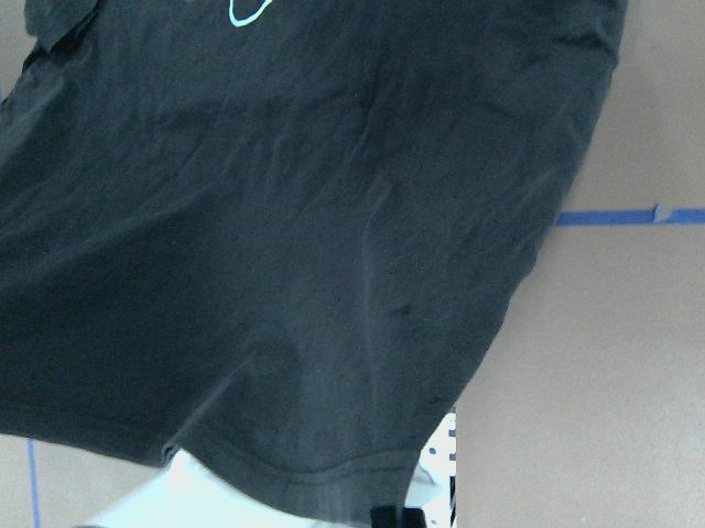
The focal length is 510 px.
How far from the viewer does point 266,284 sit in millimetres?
421

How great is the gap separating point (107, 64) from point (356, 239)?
32.7 centimetres

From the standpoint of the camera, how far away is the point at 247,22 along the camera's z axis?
439mm

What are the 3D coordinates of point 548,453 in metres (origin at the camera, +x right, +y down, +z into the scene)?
(0.143, 0.141, 0.376)

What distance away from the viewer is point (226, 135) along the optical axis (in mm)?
441

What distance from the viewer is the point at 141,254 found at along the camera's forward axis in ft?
1.530

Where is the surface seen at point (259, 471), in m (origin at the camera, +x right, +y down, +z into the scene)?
(-0.069, 0.154, 0.374)

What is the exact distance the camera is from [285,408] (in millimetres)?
385

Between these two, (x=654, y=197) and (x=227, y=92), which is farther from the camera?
(x=227, y=92)

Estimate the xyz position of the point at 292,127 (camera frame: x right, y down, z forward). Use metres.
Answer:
(-0.050, -0.110, 0.414)

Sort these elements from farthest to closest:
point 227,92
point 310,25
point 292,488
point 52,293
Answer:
1. point 52,293
2. point 227,92
3. point 310,25
4. point 292,488

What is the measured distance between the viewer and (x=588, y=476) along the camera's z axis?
0.367 metres

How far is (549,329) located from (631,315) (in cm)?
5.4

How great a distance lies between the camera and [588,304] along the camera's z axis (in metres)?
0.355

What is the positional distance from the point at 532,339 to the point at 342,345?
140mm

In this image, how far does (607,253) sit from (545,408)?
0.121 metres

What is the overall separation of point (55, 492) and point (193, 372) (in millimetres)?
246

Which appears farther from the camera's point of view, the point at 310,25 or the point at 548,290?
the point at 310,25

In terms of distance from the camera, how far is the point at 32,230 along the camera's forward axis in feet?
1.648

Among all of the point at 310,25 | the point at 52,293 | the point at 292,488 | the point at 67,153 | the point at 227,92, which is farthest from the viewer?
the point at 67,153

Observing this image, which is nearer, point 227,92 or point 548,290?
point 548,290

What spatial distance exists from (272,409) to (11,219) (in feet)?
1.140

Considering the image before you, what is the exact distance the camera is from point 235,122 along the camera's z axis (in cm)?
43.7
